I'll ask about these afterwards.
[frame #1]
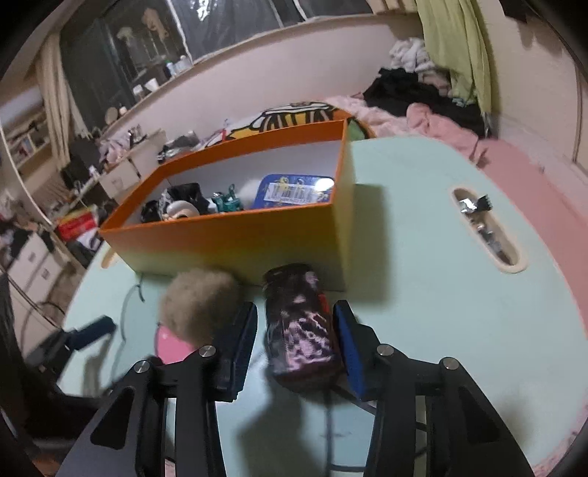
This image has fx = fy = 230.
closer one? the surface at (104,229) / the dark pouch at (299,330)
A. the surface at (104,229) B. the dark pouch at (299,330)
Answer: B
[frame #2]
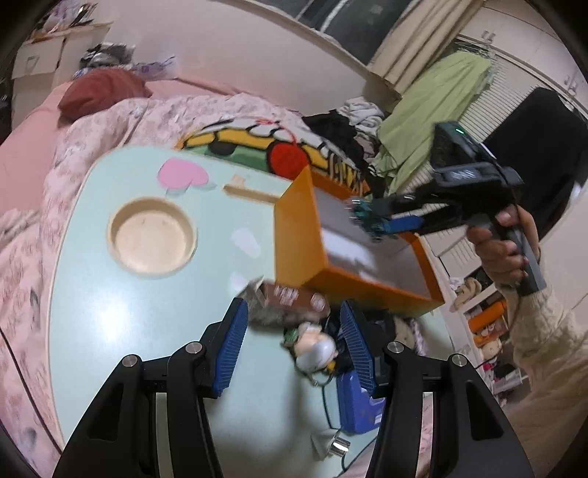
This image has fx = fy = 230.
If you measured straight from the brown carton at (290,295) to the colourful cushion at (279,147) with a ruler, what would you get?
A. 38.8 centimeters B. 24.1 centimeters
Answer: B
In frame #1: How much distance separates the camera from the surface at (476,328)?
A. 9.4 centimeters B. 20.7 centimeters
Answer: A
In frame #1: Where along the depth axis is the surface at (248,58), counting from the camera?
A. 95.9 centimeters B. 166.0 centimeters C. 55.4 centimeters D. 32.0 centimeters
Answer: A
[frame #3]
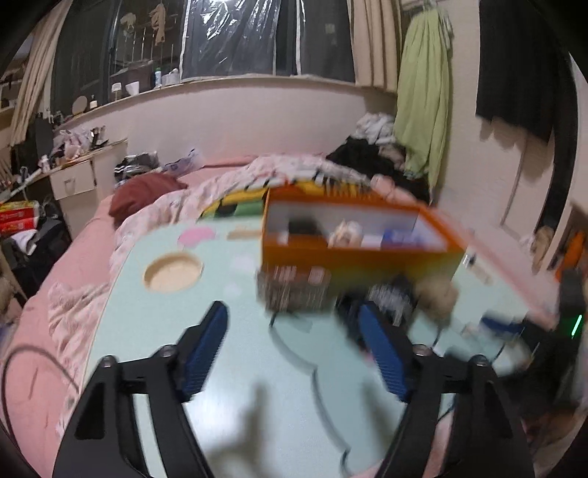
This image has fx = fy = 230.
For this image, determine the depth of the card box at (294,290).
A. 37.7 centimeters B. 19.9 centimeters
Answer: B
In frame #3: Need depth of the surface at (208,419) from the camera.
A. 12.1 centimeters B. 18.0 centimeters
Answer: A
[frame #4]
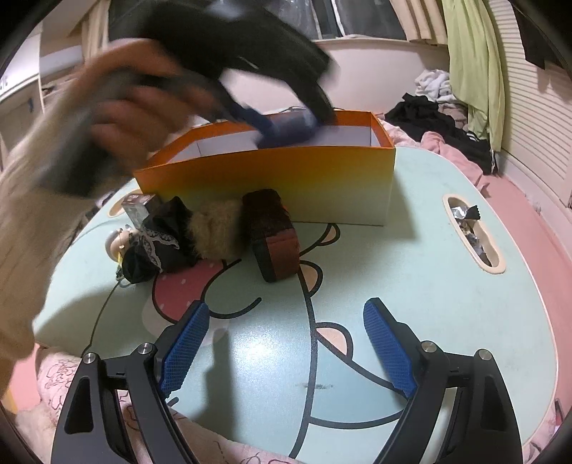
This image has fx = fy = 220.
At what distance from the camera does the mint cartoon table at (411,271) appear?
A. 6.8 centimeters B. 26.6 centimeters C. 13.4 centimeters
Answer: C
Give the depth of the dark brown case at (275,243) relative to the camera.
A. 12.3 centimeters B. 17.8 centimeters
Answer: A
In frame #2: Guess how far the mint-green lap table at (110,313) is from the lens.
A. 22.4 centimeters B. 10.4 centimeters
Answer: B
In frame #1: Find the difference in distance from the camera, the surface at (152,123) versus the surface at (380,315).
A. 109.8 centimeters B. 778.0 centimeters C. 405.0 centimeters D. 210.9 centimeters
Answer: A
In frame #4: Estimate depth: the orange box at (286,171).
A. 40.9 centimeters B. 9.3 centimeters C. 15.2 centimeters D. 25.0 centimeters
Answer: C
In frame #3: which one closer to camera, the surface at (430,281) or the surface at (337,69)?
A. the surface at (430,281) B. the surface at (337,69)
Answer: A
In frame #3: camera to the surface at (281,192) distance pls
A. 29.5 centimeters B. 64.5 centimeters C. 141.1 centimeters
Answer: A
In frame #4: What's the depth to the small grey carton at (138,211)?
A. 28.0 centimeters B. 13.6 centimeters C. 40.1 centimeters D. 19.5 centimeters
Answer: D
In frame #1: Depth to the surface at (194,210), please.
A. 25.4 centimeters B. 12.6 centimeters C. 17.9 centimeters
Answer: C
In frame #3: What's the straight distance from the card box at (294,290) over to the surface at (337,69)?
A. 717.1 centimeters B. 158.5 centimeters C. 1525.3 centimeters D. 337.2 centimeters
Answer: B
